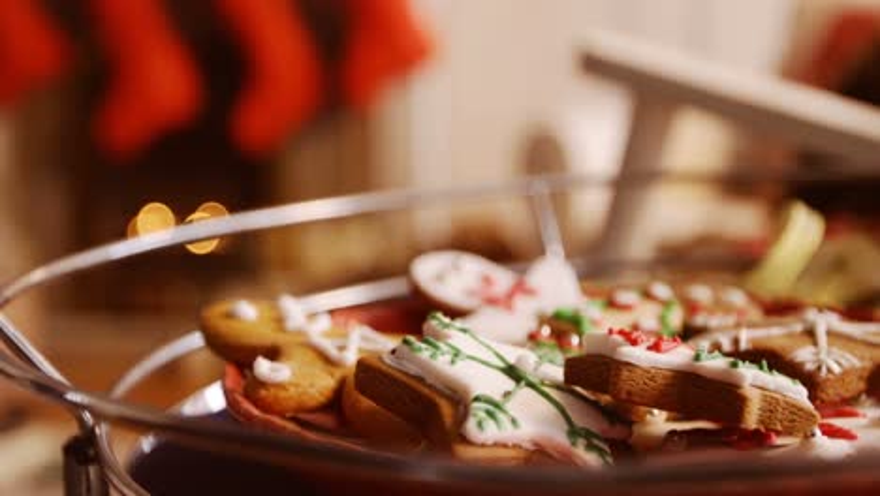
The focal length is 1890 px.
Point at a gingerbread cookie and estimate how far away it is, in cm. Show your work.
Position in the image: (486, 397)
Edges: (361, 359), (625, 438)
Size in the image = sqrt((625 - 361)^2 + (438 - 359)^2) = 276 px
Actual size ≈ 7.5 cm
Depth = focal length * actual size / size in the image = 1890 * 7.5 / 276 = 51.4 cm
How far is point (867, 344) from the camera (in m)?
0.58
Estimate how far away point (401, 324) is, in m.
0.67
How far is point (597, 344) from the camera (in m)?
0.51
